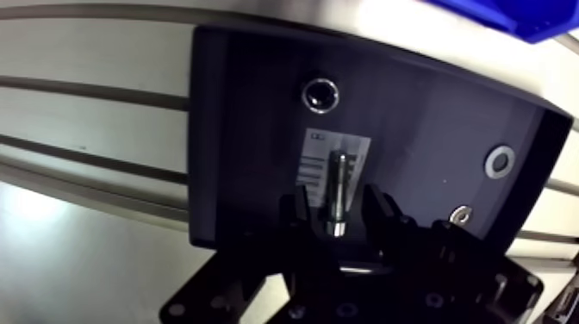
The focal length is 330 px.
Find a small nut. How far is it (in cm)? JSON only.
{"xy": [462, 214], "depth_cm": 19.8}
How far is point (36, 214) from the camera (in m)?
0.216
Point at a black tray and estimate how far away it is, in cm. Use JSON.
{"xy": [240, 129], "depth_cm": 17.7}
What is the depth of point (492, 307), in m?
0.090
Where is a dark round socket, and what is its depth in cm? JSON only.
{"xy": [320, 94], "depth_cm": 15.7}
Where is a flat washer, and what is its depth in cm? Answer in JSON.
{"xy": [501, 161], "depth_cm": 17.5}
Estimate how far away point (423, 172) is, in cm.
18.3
